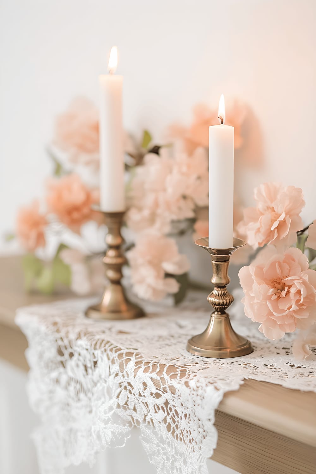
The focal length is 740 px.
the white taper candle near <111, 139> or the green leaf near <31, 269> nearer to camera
the white taper candle

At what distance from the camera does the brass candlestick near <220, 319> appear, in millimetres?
about 625 mm

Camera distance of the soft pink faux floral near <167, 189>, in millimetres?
about 715 mm

